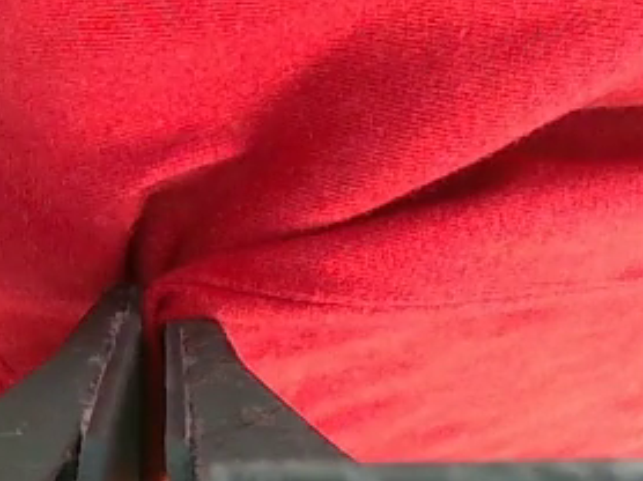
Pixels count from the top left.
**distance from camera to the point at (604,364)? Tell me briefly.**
The camera is 8.4 inches from the point at (604,364).

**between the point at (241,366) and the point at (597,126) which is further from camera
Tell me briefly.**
The point at (597,126) sits farther back.

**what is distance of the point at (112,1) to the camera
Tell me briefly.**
4.1 inches or so.

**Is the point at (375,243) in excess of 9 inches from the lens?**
No.

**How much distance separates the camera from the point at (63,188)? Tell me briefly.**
About 4.7 inches.

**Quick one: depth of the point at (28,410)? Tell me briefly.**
Approximately 3.6 inches.

